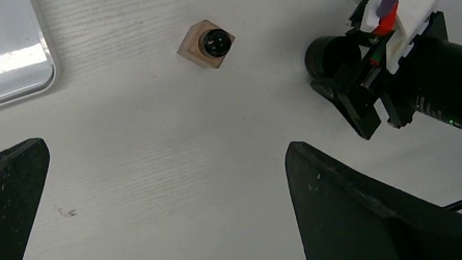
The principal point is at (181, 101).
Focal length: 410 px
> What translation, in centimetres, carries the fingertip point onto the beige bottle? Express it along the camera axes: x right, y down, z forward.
(2.5, -6.1, 16.0)
